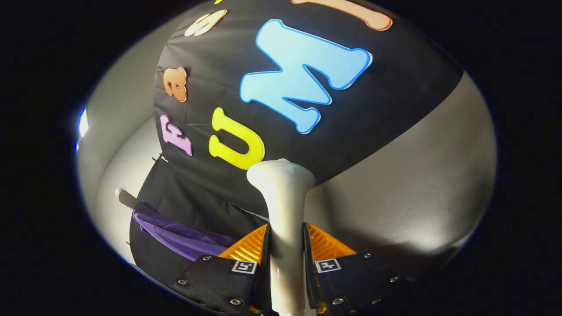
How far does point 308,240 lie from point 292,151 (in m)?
0.455

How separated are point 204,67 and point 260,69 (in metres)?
0.251

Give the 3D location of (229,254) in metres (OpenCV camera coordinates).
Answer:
(-0.042, 0.077, 0.080)

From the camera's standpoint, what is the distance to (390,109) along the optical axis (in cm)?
29.2

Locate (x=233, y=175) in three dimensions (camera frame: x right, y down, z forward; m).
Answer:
(-0.298, 0.078, 0.784)

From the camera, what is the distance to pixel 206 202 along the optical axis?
988 millimetres

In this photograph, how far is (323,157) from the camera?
51.2 cm

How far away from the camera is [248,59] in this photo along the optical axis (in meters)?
0.314

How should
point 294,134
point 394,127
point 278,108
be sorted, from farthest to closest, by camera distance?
point 294,134 > point 278,108 > point 394,127

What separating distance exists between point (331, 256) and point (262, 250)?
5.1cm

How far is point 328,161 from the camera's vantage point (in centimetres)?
51.3

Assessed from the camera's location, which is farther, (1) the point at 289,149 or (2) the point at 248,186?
(2) the point at 248,186

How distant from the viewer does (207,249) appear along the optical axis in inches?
8.67

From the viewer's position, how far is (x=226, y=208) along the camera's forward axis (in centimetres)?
100.2

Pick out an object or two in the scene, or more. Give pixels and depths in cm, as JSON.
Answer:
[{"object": "smooth cream-white plastic garment steamer", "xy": [283, 193], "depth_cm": 15.0}, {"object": "crumpled purple fabric garment", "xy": [184, 237], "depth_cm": 21.9}, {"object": "black cloth wall", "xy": [351, 131], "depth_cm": 39.7}]

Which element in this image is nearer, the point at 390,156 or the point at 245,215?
the point at 390,156

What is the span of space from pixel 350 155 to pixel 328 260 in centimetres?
44.9

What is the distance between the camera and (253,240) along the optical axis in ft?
0.344
